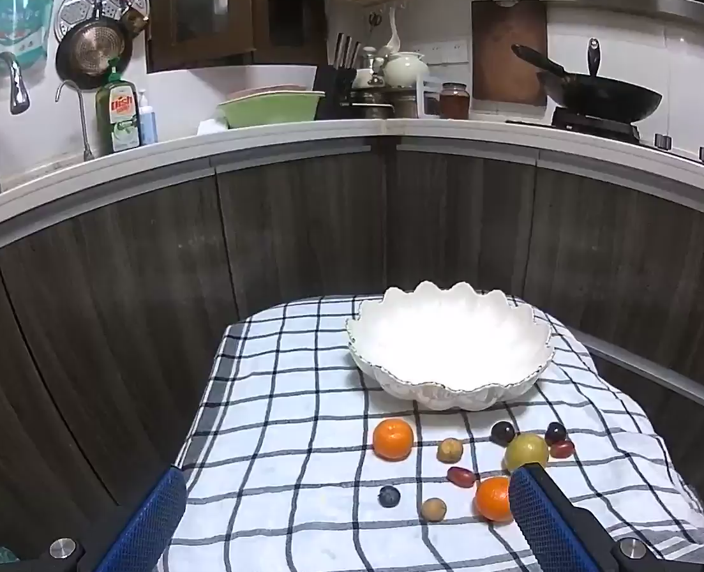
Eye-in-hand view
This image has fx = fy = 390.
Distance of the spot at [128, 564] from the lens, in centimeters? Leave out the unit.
6.1

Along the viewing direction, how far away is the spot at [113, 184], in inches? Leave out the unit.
20.2

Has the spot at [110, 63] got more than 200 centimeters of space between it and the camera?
no

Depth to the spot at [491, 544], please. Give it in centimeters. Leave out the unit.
27.2

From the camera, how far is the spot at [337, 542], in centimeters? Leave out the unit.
29.0

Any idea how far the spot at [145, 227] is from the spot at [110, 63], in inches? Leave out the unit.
24.9

